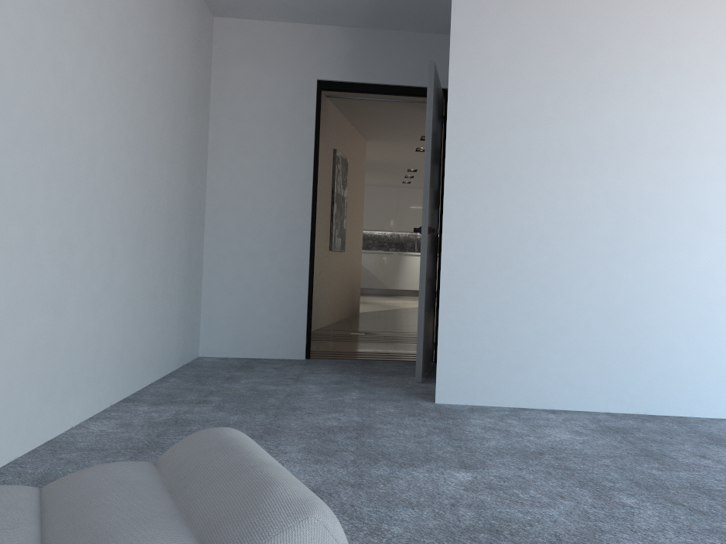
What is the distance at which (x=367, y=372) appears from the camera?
461 centimetres

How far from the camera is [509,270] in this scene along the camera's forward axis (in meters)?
3.58

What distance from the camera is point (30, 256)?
2.59 meters

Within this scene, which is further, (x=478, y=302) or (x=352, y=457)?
(x=478, y=302)

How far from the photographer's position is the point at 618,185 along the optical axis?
11.4ft

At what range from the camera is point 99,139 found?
10.3ft

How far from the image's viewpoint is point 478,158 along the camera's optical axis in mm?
3607

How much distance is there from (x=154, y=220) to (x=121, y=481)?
9.58 feet

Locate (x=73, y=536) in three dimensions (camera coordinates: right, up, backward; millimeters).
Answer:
(-408, -376, -1026)

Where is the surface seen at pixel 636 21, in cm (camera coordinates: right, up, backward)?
(145, 134, -346)

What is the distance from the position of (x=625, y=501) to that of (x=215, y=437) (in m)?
1.47

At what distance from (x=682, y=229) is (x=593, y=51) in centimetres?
106

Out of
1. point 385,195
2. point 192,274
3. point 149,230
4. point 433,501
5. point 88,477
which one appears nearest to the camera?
point 88,477

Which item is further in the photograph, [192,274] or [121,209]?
[192,274]

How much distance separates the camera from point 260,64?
512 centimetres

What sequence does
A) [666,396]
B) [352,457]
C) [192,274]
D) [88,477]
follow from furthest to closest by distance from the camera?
1. [192,274]
2. [666,396]
3. [352,457]
4. [88,477]

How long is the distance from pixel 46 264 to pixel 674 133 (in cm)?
300

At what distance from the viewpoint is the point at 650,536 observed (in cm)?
187

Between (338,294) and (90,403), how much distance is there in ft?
17.5

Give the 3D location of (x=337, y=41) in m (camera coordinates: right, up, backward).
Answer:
(-0.19, 1.73, -5.11)

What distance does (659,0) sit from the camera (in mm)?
3441

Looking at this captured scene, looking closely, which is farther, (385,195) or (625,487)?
(385,195)

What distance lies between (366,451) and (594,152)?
6.50 feet
